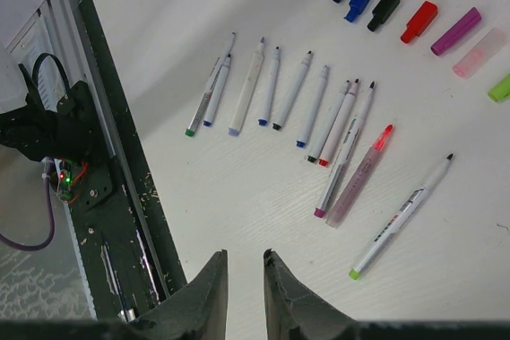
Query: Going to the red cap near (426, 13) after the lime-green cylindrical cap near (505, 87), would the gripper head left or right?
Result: left
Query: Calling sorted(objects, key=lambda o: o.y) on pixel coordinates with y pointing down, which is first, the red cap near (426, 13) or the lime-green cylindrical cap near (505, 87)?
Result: the red cap
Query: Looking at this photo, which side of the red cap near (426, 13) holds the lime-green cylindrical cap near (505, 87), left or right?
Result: right
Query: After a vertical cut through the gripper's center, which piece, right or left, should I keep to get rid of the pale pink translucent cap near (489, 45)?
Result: left
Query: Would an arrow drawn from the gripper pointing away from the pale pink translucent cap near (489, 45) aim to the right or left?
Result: left
